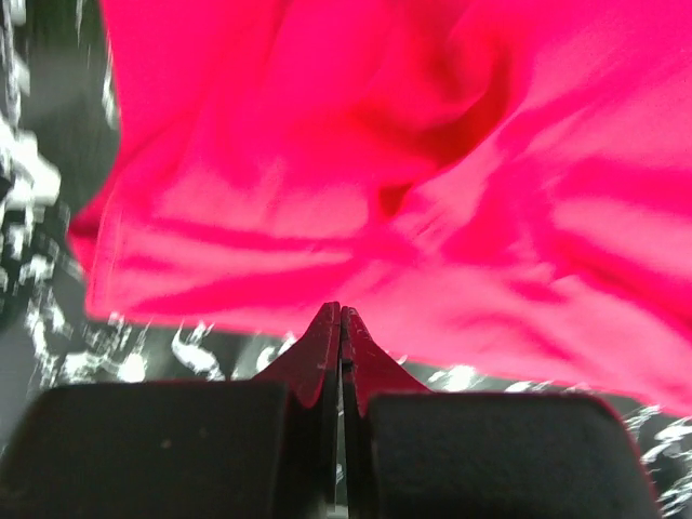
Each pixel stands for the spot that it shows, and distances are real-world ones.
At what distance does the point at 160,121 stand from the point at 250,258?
7.2cm

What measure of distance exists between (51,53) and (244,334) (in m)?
0.167

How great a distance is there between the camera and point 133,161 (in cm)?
19.0

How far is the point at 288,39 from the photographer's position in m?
0.159

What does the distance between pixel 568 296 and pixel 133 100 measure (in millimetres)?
230

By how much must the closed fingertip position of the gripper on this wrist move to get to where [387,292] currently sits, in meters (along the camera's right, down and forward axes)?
(0.023, -0.004, 0.072)

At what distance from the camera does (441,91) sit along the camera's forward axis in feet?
0.549

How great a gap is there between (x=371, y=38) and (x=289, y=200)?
0.244 ft

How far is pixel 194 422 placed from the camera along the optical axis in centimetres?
3.2

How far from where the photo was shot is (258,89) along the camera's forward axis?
0.557 ft

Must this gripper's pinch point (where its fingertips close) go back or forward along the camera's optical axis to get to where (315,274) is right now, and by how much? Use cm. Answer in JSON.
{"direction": "forward", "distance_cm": 6.3}

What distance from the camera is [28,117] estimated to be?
0.186m

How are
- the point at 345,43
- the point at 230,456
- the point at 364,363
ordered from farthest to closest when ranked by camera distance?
the point at 345,43, the point at 364,363, the point at 230,456

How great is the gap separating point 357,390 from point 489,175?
13.8 centimetres

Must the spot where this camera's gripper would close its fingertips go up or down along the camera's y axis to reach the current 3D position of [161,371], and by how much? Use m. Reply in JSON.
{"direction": "down", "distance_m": 0.053}

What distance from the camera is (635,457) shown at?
1.24 inches

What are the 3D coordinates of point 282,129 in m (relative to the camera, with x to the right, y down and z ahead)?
(-0.027, -0.057, 0.178)

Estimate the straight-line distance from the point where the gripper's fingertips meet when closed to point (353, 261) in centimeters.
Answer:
5.9

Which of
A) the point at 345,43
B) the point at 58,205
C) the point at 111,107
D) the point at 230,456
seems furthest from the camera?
the point at 58,205

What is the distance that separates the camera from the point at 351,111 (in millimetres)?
173

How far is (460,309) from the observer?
234 millimetres

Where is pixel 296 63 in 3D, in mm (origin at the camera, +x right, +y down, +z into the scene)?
(-20, -78, 163)

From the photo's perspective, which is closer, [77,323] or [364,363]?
[364,363]

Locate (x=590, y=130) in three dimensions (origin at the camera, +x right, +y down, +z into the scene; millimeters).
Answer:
(101, -55, 172)

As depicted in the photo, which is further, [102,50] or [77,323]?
[77,323]

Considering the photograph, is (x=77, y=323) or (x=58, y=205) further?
(x=77, y=323)

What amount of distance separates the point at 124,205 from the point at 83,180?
1.13 inches
